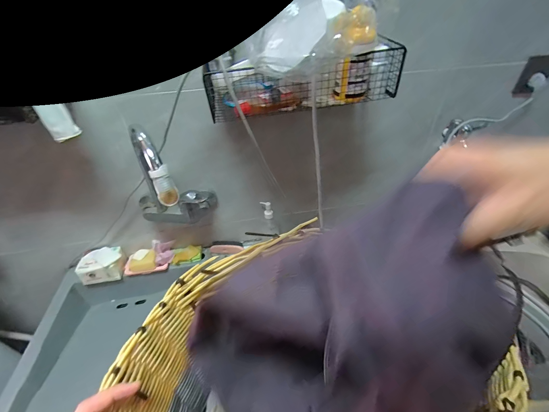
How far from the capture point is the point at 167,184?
18.19 inches

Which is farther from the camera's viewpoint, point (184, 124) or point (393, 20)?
point (393, 20)

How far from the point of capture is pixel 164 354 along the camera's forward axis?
0.33 m

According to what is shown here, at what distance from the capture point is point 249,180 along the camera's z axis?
29.12 inches

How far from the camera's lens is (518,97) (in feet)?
2.24

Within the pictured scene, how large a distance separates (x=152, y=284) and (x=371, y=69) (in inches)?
32.12

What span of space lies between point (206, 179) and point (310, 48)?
467 millimetres

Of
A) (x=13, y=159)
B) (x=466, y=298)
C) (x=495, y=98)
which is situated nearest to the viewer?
(x=466, y=298)

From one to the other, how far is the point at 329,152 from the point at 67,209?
76.2 cm

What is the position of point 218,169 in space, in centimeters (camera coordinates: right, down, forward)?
(-15.2, -9.9, 71.3)

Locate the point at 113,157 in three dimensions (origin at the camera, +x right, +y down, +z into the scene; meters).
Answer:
(-0.383, -0.116, 0.629)

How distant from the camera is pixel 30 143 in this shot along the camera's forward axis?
0.57 metres

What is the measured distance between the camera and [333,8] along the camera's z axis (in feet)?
1.42

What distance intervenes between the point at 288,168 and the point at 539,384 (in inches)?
33.83

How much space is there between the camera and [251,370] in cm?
27.9

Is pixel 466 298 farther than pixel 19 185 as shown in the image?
No

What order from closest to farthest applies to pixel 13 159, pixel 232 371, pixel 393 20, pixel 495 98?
1. pixel 232 371
2. pixel 13 159
3. pixel 495 98
4. pixel 393 20

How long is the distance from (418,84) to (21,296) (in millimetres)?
1349

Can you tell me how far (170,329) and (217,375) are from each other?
0.341 ft

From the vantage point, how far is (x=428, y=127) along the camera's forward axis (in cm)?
70.7

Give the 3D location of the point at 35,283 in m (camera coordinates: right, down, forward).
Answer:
(-0.798, 0.259, 0.882)

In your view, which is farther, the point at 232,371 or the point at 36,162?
the point at 36,162

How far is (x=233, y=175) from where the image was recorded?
0.73 meters
